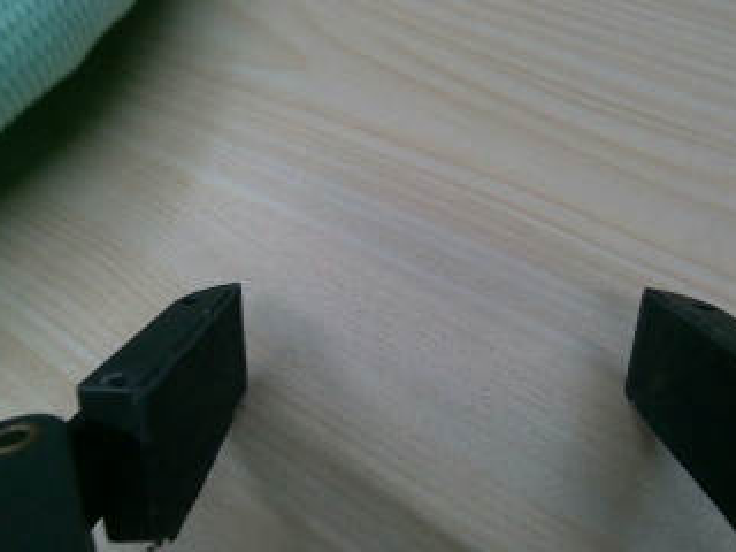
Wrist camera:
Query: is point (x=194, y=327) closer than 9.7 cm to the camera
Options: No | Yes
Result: Yes
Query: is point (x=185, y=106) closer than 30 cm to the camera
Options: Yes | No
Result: Yes
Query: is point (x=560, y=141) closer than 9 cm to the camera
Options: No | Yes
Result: No
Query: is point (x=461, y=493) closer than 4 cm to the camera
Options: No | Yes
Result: No
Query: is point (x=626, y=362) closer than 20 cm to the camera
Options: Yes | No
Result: Yes
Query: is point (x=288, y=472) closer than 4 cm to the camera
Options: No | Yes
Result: No
